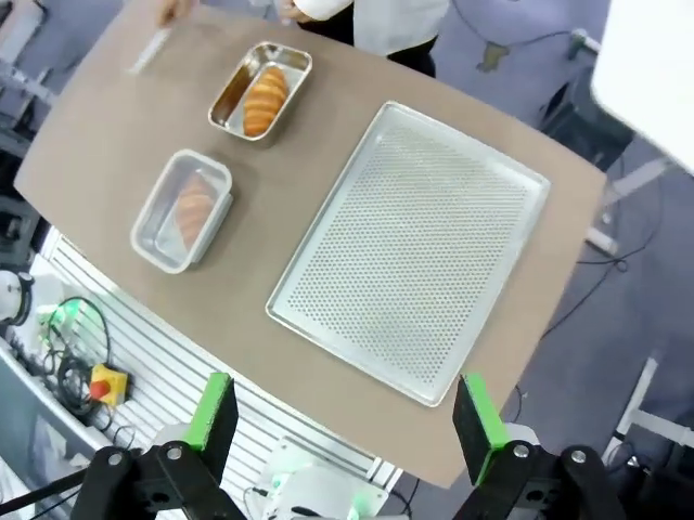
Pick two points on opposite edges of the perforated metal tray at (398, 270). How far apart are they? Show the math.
True span ~ 30.8 cm
Edge pixels: (324, 202), (496, 297)
Span in pixels = sqrt((496 - 324)**2 + (297 - 202)**2) = 196 px
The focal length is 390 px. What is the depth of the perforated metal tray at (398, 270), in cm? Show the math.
Distance from the camera = focal length * true span / span in pixels = 390 * 30.8 / 196 = 61.3 cm
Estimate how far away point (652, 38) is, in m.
0.598
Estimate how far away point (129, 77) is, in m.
0.714
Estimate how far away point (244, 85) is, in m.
0.650
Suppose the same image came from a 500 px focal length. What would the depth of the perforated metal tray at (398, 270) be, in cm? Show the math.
Distance from the camera = focal length * true span / span in pixels = 500 * 30.8 / 196 = 78.6 cm
